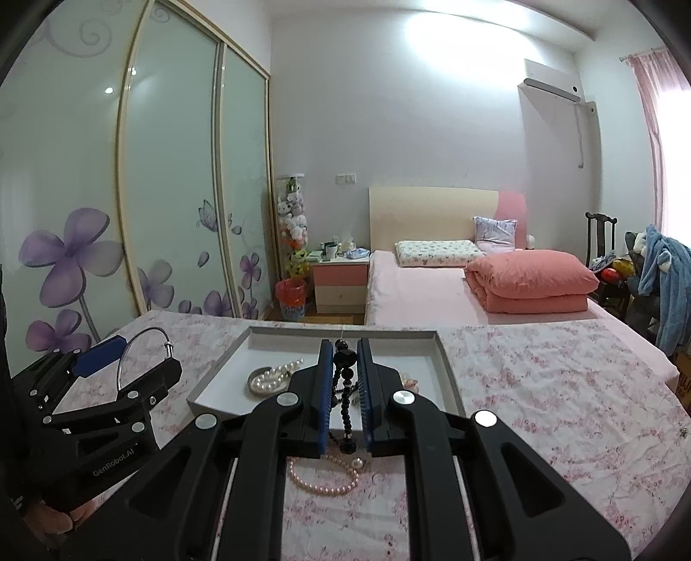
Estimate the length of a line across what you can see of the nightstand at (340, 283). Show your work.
Physical size ≈ 46.6 cm
Opposite edges: (340, 257), (340, 313)
Size in the image = 313 - 257 = 56 px
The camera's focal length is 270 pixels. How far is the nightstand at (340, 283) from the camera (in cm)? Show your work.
Distance = focal length * physical size / size in the image = 270 * 46.6 / 56 = 224.7 cm
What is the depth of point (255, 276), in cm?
204.1
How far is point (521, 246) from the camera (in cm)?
207.3
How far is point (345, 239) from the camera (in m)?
2.340
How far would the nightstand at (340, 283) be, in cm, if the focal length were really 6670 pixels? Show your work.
Distance = focal length * physical size / size in the image = 6670 * 46.6 / 56 = 5550.4 cm
